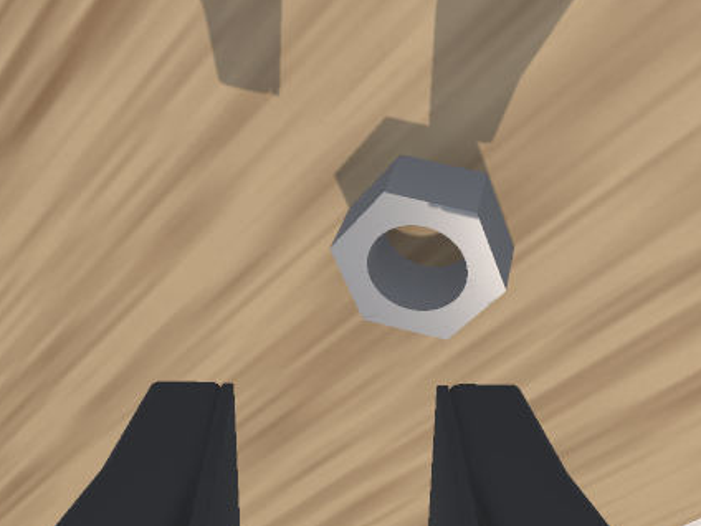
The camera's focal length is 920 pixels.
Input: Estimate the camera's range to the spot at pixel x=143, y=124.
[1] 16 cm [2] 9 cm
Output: [1] 16 cm
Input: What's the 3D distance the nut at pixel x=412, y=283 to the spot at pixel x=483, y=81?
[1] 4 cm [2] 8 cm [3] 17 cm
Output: [1] 4 cm
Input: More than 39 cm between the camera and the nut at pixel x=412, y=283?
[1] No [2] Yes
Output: [1] No
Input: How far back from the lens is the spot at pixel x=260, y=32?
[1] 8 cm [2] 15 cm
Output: [2] 15 cm
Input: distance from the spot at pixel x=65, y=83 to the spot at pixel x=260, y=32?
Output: 4 cm
